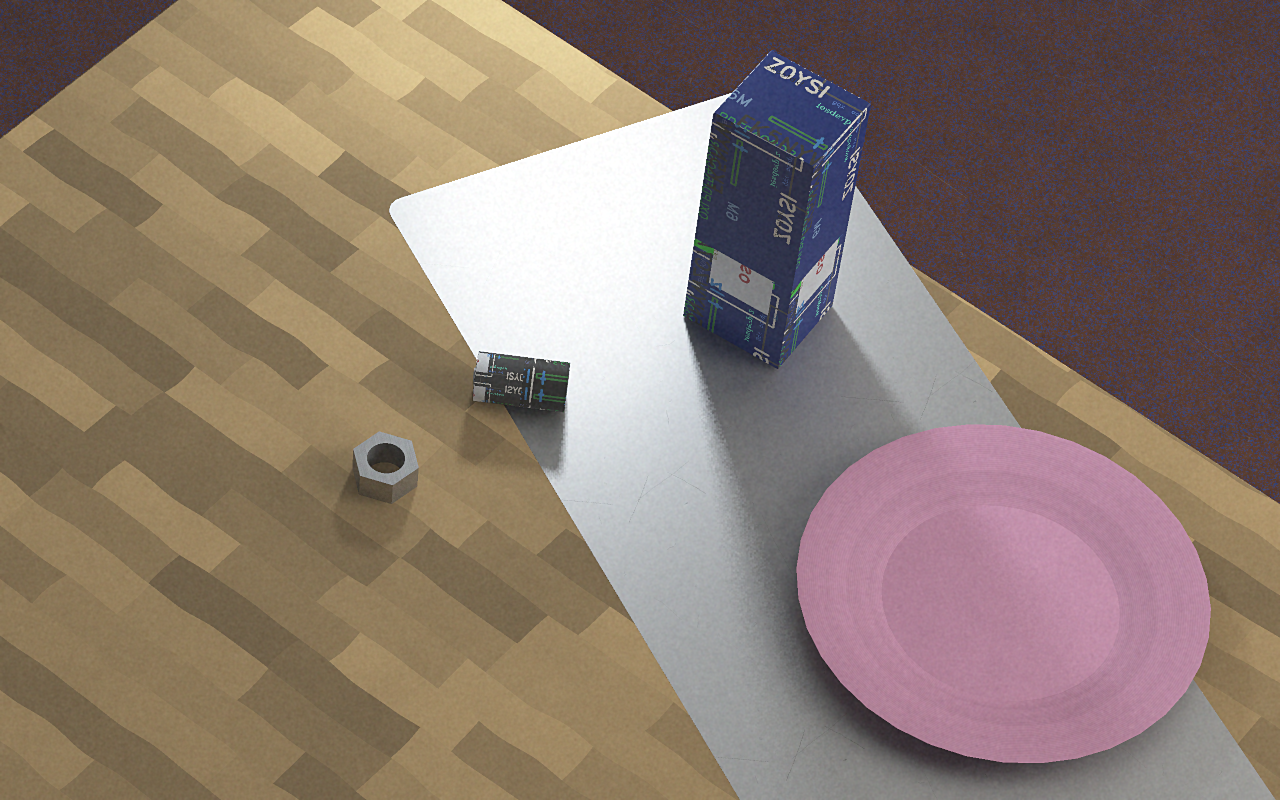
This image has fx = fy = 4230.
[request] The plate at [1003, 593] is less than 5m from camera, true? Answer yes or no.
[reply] Yes.
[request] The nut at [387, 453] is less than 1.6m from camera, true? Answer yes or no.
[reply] No.
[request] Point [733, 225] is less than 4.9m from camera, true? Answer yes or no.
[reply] Yes.
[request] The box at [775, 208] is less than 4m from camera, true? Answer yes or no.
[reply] Yes.
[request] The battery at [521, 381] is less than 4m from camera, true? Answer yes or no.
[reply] Yes.
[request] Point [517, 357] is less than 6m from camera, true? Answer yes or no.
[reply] Yes.
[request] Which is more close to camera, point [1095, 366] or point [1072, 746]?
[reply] Point [1072, 746].
